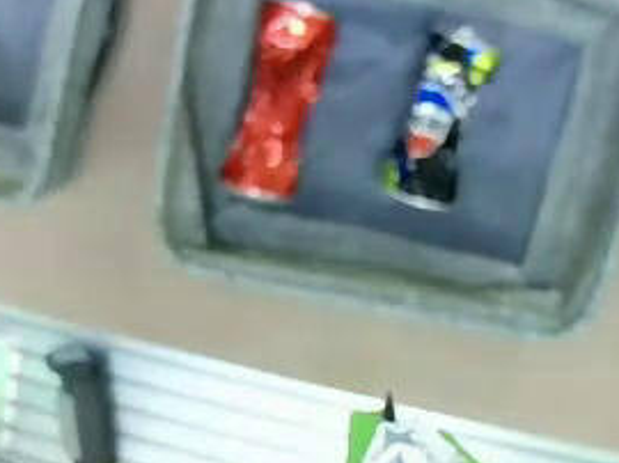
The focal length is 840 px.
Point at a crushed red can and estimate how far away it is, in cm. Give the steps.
Pixel: (296, 30)
Opposite edges: (254, 195), (304, 0)
Span in pixels = √((304 − 254)² + (195 − 0)²) = 201 px
True span ≈ 12.4 cm
Depth = focal length × true span / span in pixels = 840 × 12.4 / 201 = 51.8 cm
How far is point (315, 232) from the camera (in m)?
0.575
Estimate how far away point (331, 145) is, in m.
0.559
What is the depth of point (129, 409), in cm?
78.5
